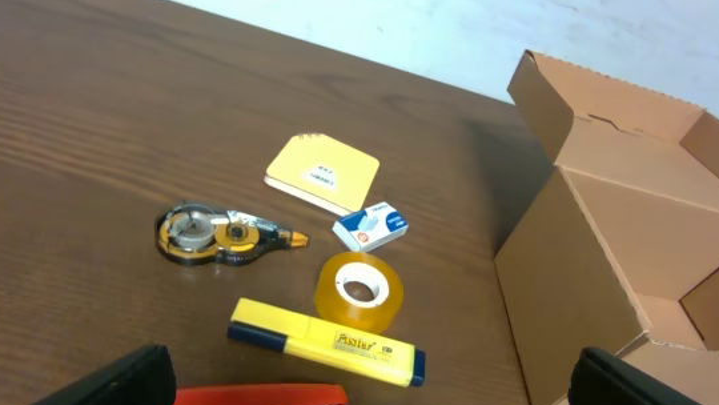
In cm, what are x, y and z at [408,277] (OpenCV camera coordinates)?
(3.6, 5.6, 31.7)

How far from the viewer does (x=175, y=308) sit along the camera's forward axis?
0.819 feet

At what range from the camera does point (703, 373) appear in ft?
0.645

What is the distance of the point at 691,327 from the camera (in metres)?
0.360

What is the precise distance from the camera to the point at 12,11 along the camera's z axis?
1.436ft

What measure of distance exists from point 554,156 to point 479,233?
0.336 ft

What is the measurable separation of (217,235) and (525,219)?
8.73 inches

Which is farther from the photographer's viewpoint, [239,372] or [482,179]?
[482,179]

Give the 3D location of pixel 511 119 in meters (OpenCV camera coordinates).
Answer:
(0.208, -0.113, 0.587)

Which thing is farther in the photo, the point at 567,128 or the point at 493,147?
the point at 493,147

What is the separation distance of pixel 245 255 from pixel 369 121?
24.0 centimetres

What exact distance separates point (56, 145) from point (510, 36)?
51.9 cm

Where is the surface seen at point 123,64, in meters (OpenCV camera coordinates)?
(-0.227, -0.132, 0.422)

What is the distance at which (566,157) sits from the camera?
0.996 ft

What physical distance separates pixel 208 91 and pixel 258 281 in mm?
234

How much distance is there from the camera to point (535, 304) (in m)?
0.282

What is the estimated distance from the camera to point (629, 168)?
1.083ft

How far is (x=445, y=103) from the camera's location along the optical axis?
22.17 inches

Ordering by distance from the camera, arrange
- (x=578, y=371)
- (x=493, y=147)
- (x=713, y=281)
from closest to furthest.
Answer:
(x=578, y=371)
(x=713, y=281)
(x=493, y=147)

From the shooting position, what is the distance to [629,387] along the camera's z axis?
0.240ft

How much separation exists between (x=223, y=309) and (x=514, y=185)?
12.85 inches

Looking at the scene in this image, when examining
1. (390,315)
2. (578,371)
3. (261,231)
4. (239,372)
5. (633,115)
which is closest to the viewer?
(578,371)

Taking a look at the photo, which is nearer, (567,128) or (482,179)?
(567,128)
